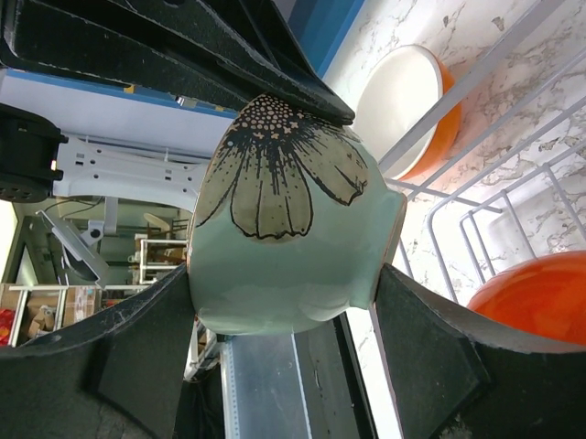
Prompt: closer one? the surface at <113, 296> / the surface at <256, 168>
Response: surface at <256, 168>

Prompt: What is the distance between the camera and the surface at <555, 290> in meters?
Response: 0.140

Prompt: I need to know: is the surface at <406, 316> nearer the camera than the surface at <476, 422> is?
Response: No

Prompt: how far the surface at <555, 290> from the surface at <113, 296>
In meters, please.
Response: 4.230

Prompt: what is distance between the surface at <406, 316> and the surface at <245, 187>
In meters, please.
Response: 0.066

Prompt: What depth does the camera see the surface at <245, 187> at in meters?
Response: 0.123

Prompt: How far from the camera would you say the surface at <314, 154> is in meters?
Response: 0.132

